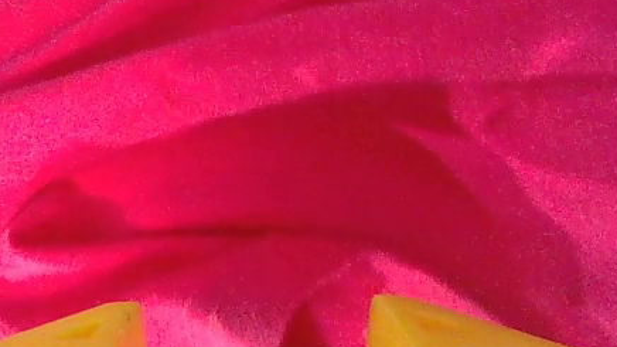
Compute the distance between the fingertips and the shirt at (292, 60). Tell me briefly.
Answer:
Something like 0.052m.
